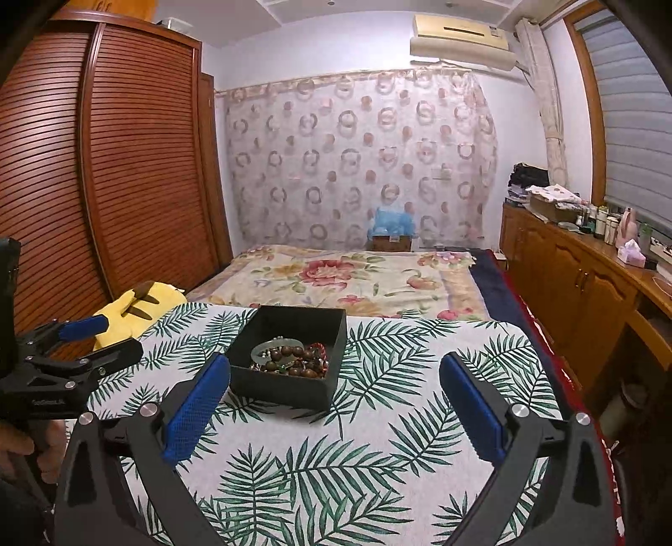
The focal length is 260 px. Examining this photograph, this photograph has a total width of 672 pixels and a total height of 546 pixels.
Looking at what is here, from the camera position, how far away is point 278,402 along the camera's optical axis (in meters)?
0.27

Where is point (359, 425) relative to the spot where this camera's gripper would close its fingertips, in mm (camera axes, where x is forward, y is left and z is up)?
(113, -25, -113)

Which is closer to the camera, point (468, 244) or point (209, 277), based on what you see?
point (209, 277)

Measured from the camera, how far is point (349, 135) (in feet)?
6.01

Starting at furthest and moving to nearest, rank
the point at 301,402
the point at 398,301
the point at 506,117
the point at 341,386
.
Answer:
the point at 506,117 > the point at 398,301 > the point at 341,386 > the point at 301,402

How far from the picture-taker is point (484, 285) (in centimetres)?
103.1

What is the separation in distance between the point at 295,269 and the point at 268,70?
1879mm

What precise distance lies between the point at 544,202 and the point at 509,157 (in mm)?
701

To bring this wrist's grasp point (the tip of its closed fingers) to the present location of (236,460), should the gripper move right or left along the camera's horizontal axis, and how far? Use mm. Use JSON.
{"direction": "left", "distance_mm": 101}

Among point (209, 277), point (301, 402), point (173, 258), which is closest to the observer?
point (301, 402)

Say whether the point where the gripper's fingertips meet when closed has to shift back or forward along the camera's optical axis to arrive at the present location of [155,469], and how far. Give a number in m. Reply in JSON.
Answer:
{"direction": "back", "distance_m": 0.092}

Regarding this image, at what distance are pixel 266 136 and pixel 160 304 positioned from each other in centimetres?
182.9

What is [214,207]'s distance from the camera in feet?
4.34

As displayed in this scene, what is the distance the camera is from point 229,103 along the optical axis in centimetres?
180.9

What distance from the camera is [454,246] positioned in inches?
78.77

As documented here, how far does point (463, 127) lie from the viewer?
159.0cm

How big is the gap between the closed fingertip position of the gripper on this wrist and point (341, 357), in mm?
200

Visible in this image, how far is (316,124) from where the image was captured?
182.8 centimetres

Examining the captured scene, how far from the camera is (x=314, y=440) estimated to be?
0.752 ft

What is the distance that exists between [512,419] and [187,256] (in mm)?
1373

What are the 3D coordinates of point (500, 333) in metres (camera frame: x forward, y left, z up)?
(0.338, -0.258, -0.077)

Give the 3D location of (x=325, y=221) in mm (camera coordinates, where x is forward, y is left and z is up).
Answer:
(2181, 78, 532)

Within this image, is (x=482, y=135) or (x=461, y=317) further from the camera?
(x=482, y=135)

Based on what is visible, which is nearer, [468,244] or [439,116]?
[439,116]

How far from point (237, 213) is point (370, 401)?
2.37m

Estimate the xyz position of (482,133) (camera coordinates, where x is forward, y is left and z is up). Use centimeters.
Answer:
(156.4, -118.9, 120.4)

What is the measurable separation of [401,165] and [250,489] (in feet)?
7.02
